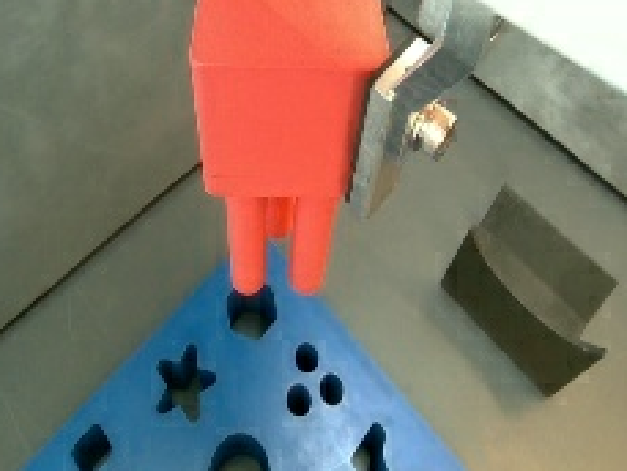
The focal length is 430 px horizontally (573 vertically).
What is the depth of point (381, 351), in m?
0.399
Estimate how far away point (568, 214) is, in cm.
48.2
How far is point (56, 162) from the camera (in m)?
0.402
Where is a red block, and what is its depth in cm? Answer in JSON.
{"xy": [283, 67], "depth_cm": 11.6}
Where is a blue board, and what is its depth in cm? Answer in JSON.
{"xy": [250, 447], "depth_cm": 33.3}
